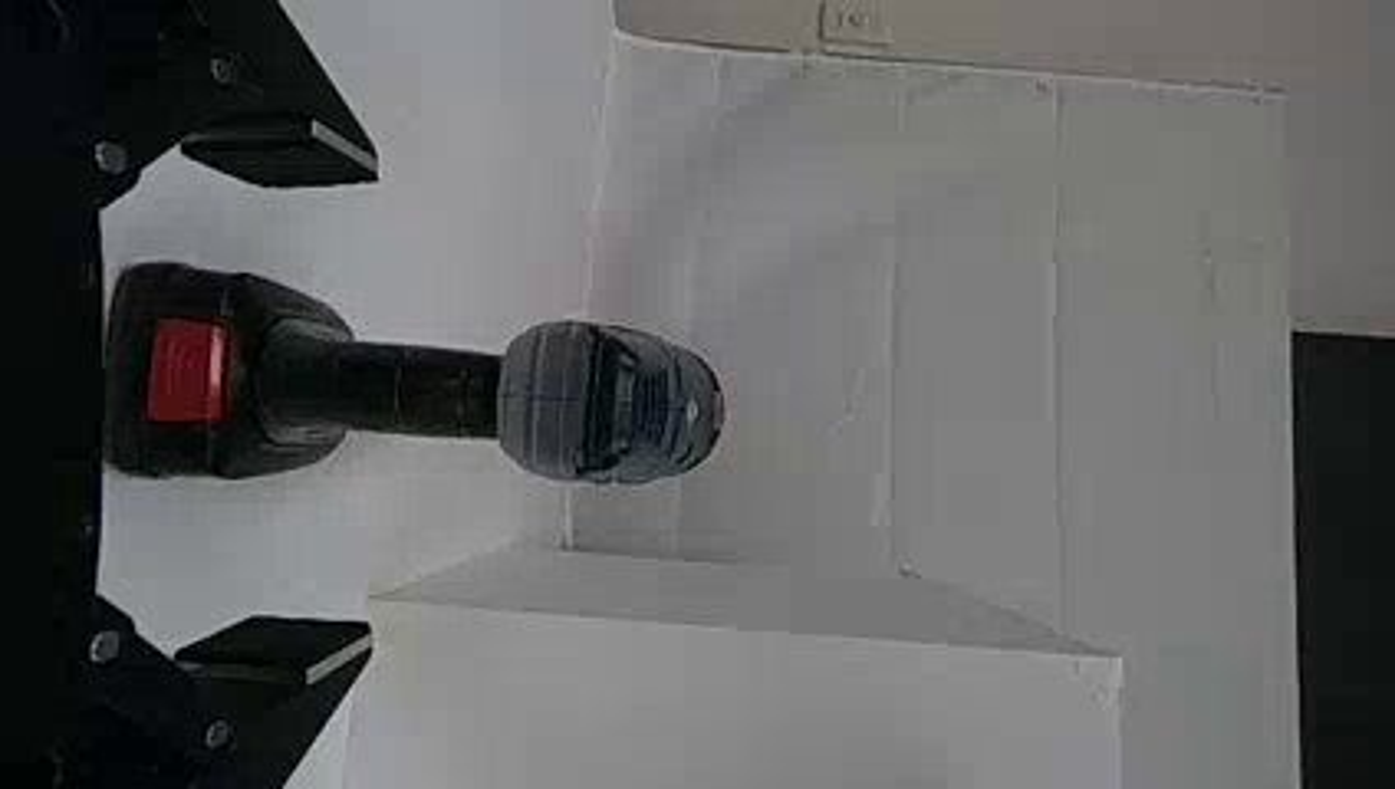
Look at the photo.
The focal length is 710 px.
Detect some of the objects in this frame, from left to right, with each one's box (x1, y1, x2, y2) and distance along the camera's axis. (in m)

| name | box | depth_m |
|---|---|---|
| black cordless drill | [105, 263, 724, 483] | 0.200 |
| white box | [349, 549, 1122, 789] | 0.373 |
| white box | [569, 39, 1300, 789] | 0.999 |

